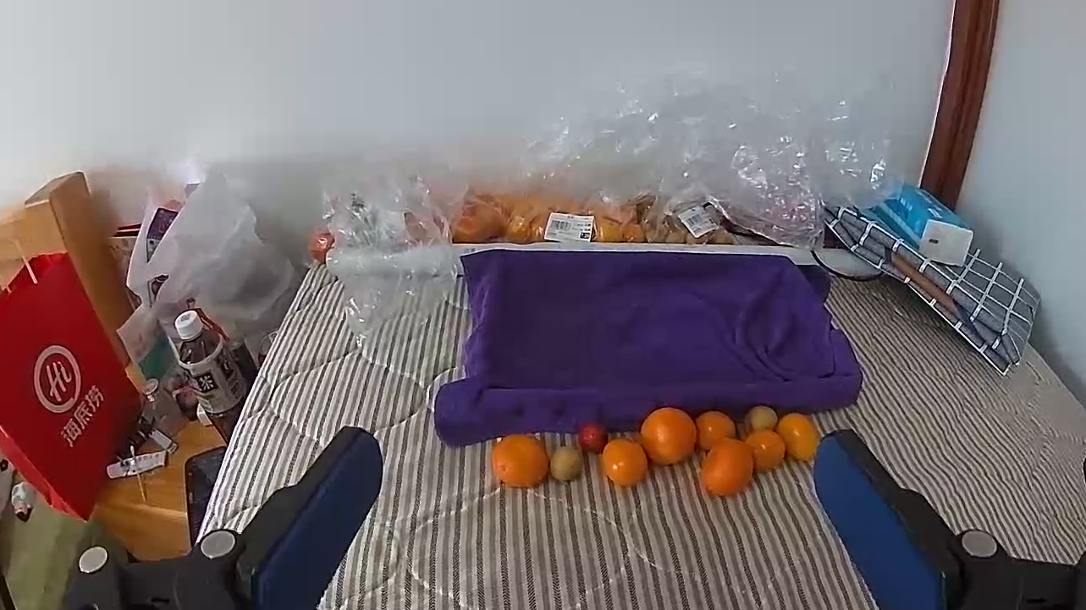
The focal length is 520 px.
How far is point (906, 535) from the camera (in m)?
0.069
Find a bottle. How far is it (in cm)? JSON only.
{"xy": [218, 382], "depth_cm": 43.9}
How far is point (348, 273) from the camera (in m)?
0.468
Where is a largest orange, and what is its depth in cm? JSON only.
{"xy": [665, 431], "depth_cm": 36.2}
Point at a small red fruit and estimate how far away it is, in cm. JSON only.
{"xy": [590, 436], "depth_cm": 37.6}
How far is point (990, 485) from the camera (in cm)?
33.8
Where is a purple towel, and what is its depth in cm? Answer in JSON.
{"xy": [576, 337], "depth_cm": 48.6}
